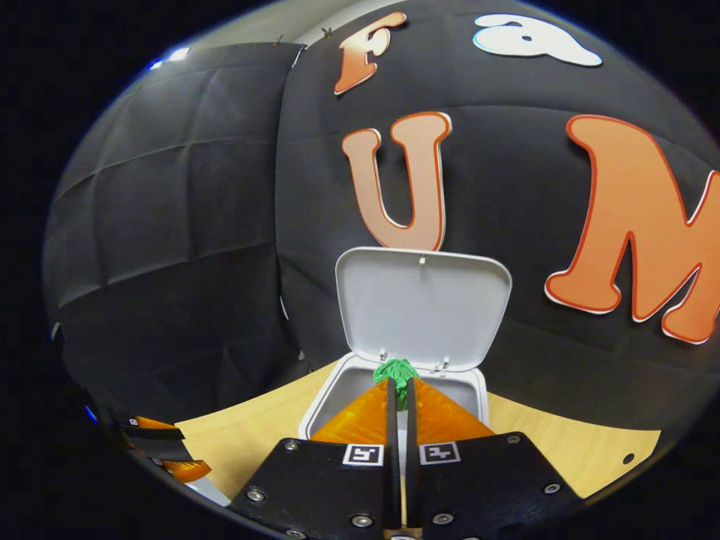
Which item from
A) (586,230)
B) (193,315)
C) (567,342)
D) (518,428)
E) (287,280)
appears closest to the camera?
(586,230)

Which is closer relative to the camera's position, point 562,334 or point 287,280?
point 562,334

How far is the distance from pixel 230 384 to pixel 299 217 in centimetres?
71.2

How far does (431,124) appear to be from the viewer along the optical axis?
0.270 metres

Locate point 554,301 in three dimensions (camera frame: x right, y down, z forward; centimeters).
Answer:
(27.2, 4.9, 25.7)

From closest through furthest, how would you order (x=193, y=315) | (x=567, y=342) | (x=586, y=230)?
(x=586, y=230) < (x=567, y=342) < (x=193, y=315)

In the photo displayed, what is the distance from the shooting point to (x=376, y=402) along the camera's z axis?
10.5 centimetres

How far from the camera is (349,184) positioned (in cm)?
50.7

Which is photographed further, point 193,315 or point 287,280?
point 287,280

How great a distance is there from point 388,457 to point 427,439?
0.018 meters

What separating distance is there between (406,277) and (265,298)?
0.664 meters

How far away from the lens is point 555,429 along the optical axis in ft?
0.895

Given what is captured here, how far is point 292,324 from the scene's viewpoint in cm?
87.8

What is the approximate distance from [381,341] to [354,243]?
12.26 inches

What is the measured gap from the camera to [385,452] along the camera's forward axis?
59 mm

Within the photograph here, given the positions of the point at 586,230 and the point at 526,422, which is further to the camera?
the point at 526,422

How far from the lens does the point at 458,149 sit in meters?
0.295

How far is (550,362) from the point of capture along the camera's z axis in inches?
11.22

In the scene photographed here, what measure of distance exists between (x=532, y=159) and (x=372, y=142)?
305 mm

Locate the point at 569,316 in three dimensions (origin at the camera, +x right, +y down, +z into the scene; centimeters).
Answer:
(29.7, 7.4, 24.4)

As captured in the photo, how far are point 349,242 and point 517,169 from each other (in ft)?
1.334

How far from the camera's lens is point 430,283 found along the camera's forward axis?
24.1 centimetres

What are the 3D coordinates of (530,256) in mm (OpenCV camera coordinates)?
(233, -24, 273)
